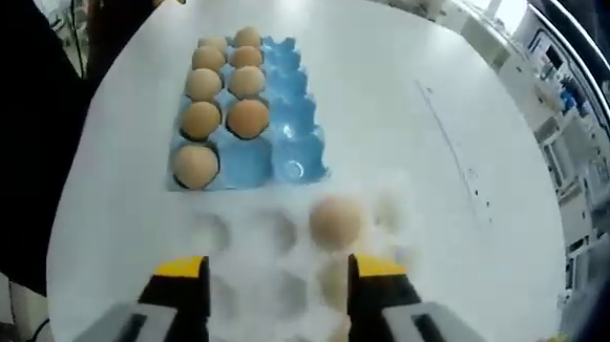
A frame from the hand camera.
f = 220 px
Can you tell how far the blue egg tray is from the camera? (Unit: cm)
20.2

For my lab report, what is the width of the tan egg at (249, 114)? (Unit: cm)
3.8

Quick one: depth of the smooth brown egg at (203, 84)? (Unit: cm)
20.8

